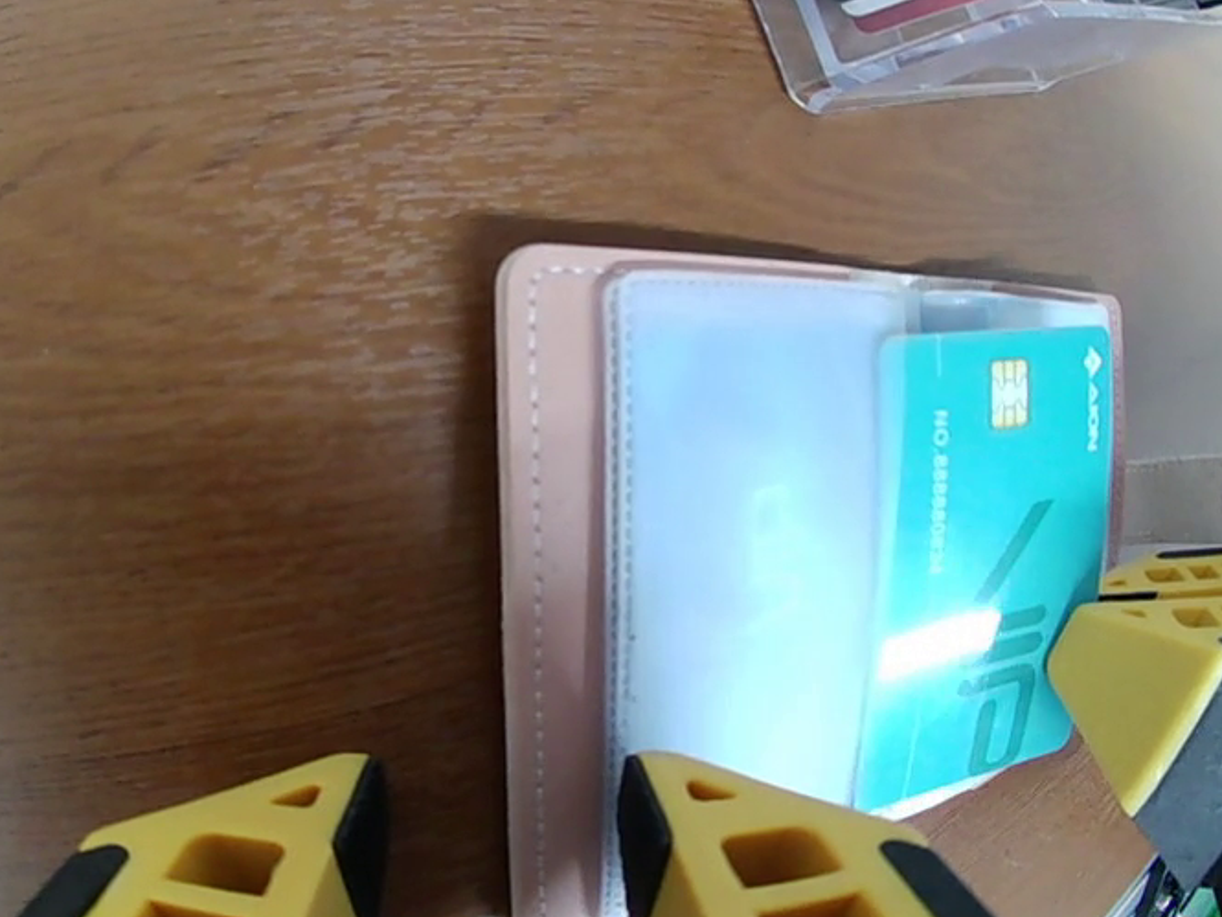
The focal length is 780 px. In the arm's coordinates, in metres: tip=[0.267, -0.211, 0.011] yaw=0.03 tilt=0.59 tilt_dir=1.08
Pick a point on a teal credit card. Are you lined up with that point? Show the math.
Teal credit card: at (987, 548)
Where the gripper would land: (530, 766)
Error right in the picture ≈ 0.073 m
Error up in the picture ≈ 0.025 m
Picture right, in the arm's axes = (cos(yaw), sin(yaw)) = (cos(0.03), sin(0.03)) = (1.000, 0.030)
Picture up, in the arm's axes = (-sin(yaw), cos(yaw)) = (-0.030, 1.000)
Move = error right × picture right + error up × picture up = 0.073 × (1.000, 0.030) + 0.025 × (-0.030, 1.000) = (0.072, 0.027) m
Target = tip + move = (0.267, -0.211) + (0.072, 0.027) = (0.339, -0.184) m
Length of the move = √(0.072² + 0.027²) = 0.077 m
Lined up (within 0.02 m)? 0.077 ≥ 0.02, so no
